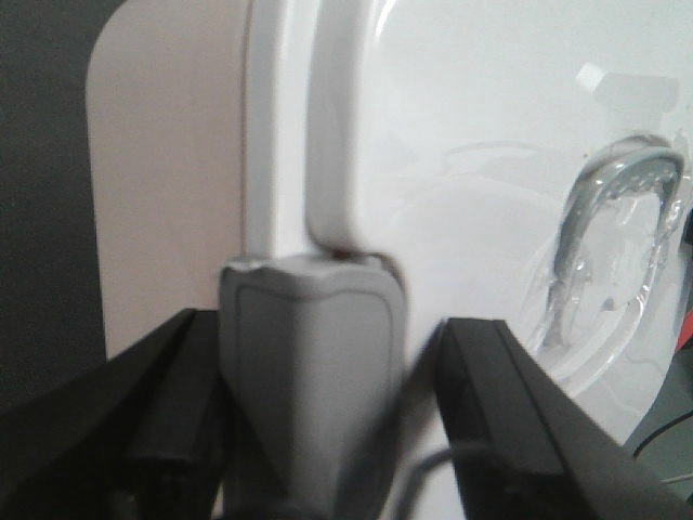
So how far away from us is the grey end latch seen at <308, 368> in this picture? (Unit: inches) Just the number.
3.3
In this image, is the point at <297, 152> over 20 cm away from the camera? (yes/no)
No
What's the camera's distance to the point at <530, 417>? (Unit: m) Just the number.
0.077
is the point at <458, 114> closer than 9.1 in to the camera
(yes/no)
Yes
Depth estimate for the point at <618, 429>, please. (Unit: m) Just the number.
0.243
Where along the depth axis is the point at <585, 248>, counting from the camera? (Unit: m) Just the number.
0.155
